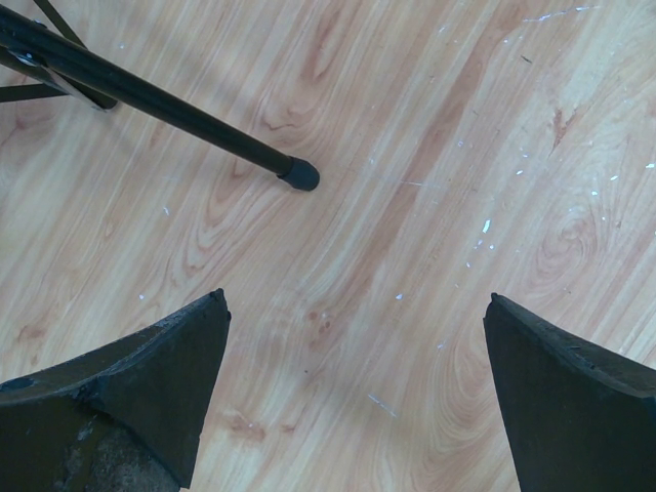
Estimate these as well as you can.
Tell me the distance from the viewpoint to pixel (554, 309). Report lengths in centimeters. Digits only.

25.8

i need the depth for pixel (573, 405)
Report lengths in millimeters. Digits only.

85

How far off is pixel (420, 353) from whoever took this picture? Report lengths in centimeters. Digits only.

27.8

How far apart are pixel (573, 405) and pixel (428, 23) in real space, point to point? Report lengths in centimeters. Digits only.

26.3

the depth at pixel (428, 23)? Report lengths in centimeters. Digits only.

28.0

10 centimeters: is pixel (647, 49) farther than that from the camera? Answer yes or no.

Yes

